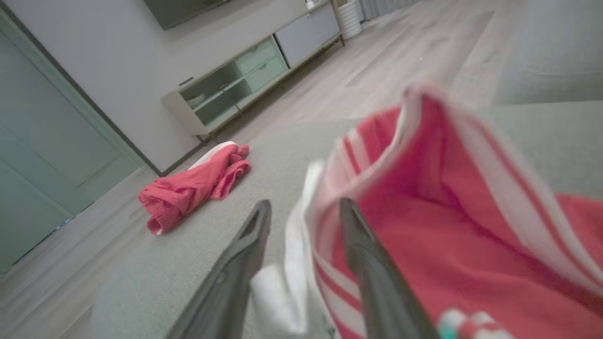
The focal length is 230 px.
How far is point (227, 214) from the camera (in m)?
0.31
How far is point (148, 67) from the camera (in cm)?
172.2
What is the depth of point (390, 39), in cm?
202.4
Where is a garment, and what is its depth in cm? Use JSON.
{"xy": [170, 198], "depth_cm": 33.6}
